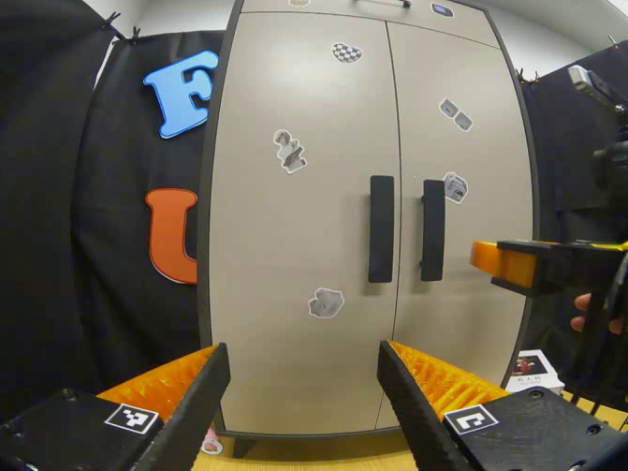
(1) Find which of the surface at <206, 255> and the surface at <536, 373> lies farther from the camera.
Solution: the surface at <536, 373>
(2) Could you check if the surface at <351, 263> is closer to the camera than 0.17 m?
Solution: no
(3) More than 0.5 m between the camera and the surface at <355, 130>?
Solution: no
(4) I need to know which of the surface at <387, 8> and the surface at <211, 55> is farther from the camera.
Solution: the surface at <211, 55>
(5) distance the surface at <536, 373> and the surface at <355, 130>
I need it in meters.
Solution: 0.763 m
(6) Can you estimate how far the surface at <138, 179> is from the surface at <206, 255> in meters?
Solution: 0.538 m
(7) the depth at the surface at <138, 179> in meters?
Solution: 0.702 m
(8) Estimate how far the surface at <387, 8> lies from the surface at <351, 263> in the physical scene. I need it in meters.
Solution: 0.491 m
